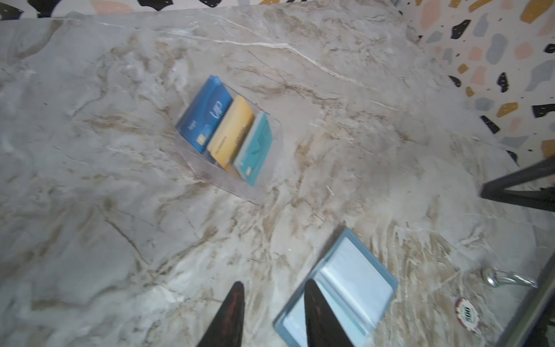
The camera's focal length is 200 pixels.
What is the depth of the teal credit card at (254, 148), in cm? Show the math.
Real size ≈ 8.9 cm
Edge pixels: (242, 178), (267, 118)
Size in the image = √((267 - 242)² + (178 - 118)²) = 65 px
Distance from the camera = focal length × real size / size in the image = 200 × 8.9 / 65 = 27.4 cm
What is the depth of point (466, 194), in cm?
38.4
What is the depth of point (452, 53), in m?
0.542
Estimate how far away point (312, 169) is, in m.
0.314
